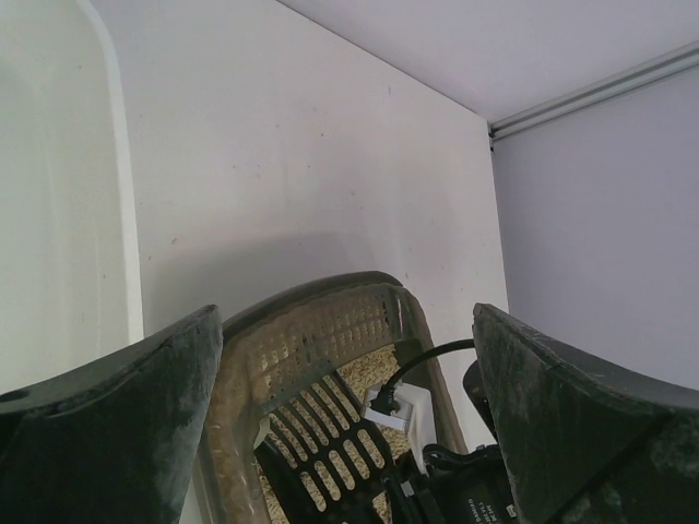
claw tip to the white tub at [69, 255] distance:
9.3 inches
